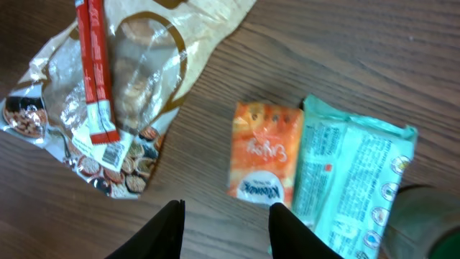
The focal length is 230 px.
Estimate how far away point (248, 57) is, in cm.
19.7
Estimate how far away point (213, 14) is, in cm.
18.2
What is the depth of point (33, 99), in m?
0.21
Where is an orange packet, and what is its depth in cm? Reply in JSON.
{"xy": [267, 123], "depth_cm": 17.1}
